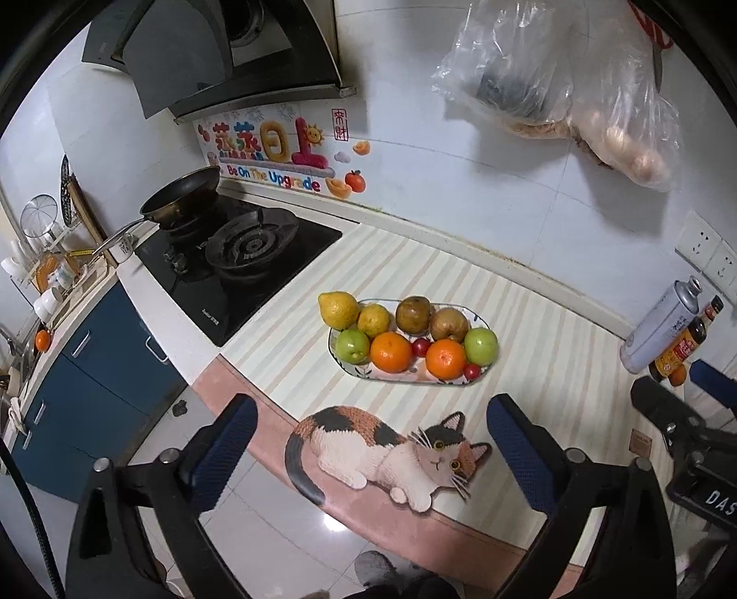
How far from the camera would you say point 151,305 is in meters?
0.586

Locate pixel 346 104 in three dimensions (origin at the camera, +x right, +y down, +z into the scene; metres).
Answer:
(-0.052, -0.448, 0.486)

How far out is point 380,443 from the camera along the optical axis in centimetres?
38.5

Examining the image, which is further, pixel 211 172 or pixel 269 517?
pixel 269 517

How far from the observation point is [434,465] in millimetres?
359

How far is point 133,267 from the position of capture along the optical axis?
704 millimetres

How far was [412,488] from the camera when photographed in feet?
1.115

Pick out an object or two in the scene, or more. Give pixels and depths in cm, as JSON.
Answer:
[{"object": "oval plate", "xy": [406, 376], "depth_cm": 43.3}]

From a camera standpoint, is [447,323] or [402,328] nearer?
[447,323]

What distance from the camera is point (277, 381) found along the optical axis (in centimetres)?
45.6

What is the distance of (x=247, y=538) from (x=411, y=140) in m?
1.472

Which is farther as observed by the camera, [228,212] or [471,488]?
[228,212]

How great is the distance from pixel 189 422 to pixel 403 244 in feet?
4.380

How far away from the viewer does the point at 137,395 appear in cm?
96.9

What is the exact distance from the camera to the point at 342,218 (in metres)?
0.739

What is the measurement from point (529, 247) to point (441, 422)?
383 mm

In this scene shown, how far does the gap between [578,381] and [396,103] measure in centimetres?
63.0

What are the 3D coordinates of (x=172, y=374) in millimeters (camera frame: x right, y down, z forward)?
(-1007, 310, 1154)
